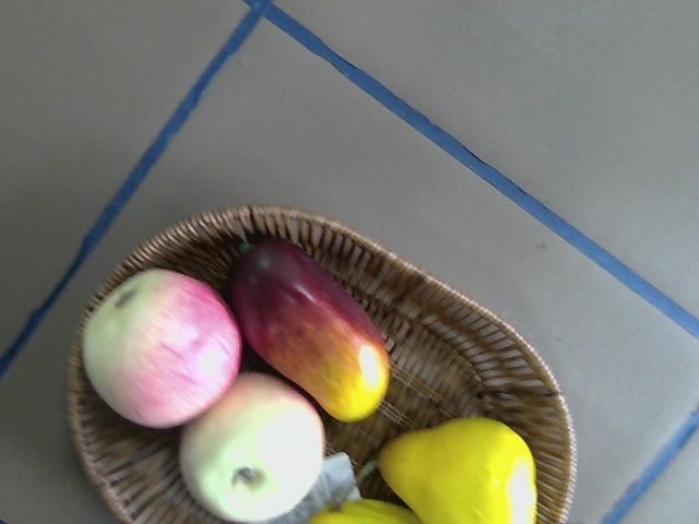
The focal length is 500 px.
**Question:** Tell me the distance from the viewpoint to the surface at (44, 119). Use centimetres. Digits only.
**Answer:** 33.4

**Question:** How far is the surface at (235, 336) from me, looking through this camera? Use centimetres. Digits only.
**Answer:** 28.0

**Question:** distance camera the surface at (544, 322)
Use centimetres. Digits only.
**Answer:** 33.7

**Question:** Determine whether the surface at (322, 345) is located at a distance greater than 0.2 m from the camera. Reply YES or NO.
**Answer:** YES

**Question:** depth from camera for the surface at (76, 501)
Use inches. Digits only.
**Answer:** 13.8

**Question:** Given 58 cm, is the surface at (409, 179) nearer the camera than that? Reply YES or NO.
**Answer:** YES

